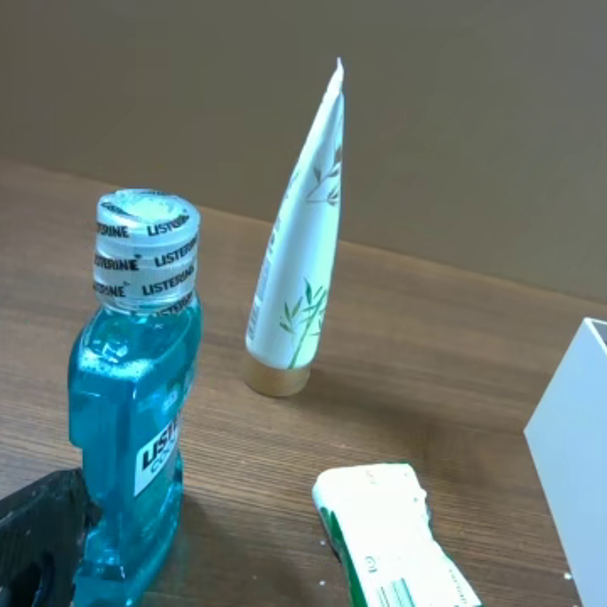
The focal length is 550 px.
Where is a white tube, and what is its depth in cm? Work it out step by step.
Location: (302, 236)
Opposite edges: (269, 395), (343, 64)
Size in pixels = √((343 - 269)² + (395 - 64)²) = 339 px
Real size ≈ 21.1 cm
Depth = focal length · real size / size in pixels = 550 · 21.1 / 339 = 34.2 cm
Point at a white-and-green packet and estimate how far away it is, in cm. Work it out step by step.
Location: (386, 538)
Opposite edges: (339, 561), (431, 528)
Size in pixels = √((431 - 339)² + (561 - 528)²) = 98 px
Real size ≈ 4.7 cm
Depth = focal length · real size / size in pixels = 550 · 4.7 / 98 = 26.4 cm
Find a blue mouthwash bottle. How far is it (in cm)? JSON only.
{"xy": [137, 405], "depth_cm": 17.2}
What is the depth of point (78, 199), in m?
0.554
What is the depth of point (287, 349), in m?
0.352
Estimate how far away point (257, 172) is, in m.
0.590
